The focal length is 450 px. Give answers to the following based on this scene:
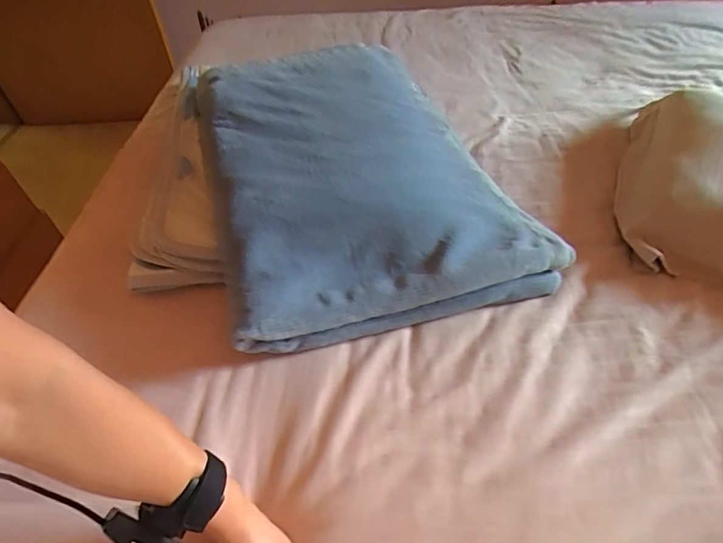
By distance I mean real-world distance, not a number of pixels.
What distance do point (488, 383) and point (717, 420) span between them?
0.255 meters

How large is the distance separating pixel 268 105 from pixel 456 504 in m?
0.718

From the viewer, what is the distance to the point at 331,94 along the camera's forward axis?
851 mm

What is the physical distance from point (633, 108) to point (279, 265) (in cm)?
86.8

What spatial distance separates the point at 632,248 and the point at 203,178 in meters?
0.683

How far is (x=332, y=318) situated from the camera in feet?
1.813

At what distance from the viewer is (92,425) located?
31.2 cm

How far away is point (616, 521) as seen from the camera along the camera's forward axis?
439mm

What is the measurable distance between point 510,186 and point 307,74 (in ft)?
1.515

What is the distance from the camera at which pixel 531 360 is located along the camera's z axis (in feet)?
1.829

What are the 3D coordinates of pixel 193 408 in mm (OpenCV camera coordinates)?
(-199, 162, 527)

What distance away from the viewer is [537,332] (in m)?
0.588

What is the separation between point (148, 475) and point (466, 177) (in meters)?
0.608

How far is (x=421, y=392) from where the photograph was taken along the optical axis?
0.534 meters

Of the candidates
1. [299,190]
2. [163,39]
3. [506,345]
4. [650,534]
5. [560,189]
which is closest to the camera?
[650,534]

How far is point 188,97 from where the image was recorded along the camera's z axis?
0.959 metres

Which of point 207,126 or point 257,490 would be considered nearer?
point 257,490

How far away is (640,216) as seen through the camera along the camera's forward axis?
679 mm

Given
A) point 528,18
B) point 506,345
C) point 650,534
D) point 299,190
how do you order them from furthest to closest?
point 528,18
point 299,190
point 506,345
point 650,534

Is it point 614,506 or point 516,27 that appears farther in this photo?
point 516,27

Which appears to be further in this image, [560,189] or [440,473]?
[560,189]

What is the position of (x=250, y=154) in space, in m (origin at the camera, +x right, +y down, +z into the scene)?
(-0.180, -0.189, 0.718)

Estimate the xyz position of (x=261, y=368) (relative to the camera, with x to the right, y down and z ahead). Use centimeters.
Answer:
(-12.6, 12.1, 55.7)
